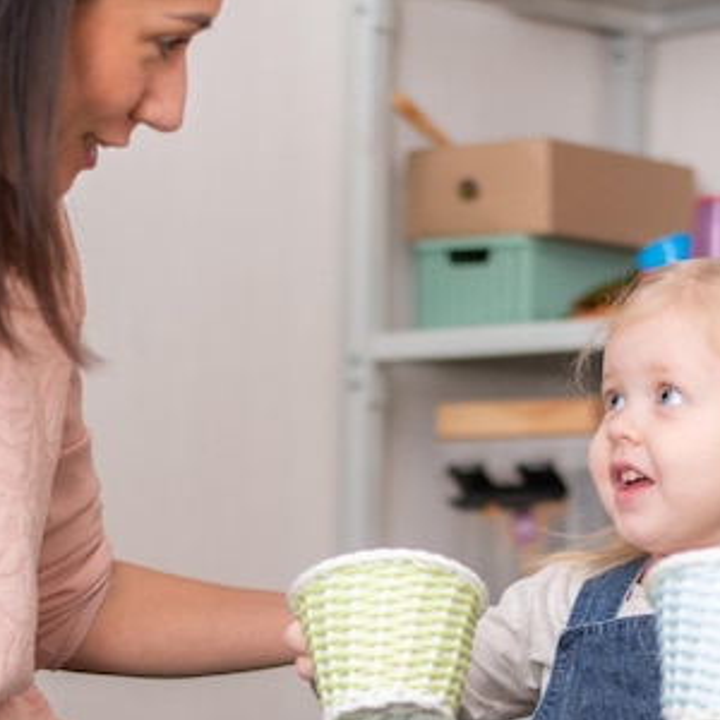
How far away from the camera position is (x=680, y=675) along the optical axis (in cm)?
113

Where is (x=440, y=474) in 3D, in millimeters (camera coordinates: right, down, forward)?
(90, 128, 2668)

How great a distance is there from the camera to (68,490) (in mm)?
1524

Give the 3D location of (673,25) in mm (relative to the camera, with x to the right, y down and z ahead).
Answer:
(371, -396, 2843)

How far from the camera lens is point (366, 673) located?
4.02 feet

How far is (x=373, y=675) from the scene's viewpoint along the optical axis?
4.02 feet

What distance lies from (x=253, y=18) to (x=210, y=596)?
1072mm

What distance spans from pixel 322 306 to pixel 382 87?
0.24m

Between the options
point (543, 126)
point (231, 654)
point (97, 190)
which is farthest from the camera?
point (543, 126)

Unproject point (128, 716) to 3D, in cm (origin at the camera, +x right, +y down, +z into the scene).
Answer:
(-23, 35, 232)

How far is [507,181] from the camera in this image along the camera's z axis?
2518 millimetres

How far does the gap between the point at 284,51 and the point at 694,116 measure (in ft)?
1.87

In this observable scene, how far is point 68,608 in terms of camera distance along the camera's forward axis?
1537mm

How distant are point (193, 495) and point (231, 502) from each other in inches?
2.0

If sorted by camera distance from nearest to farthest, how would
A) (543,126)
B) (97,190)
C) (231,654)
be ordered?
(231,654) → (97,190) → (543,126)

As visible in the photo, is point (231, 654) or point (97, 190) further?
point (97, 190)

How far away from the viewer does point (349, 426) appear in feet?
8.32

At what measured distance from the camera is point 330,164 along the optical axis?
257 cm

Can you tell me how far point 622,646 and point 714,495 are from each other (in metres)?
0.11

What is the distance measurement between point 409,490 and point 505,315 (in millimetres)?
246

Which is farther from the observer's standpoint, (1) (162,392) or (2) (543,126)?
(2) (543,126)

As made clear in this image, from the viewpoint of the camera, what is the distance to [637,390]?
1.46 meters

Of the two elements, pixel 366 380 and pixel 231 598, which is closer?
pixel 231 598
